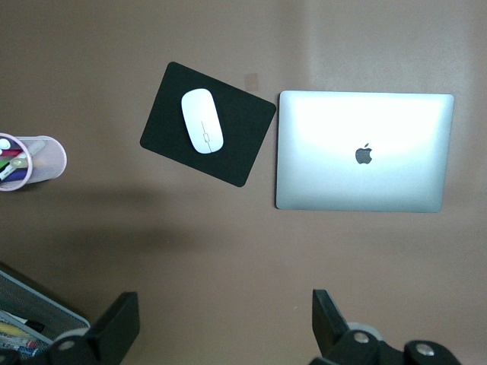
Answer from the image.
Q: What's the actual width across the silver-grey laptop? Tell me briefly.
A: 207 millimetres, roughly.
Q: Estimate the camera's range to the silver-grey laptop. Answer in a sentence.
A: The depth is 521 millimetres.
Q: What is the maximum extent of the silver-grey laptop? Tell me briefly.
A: Probably 300 millimetres.
